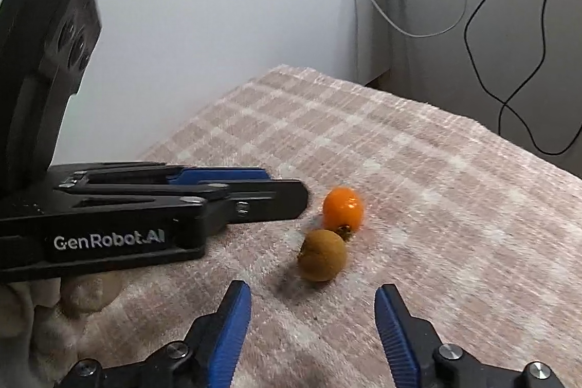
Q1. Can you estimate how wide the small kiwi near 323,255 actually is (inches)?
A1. It measures about 0.9 in.

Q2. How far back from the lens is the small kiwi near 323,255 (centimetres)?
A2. Its depth is about 15.8 cm.

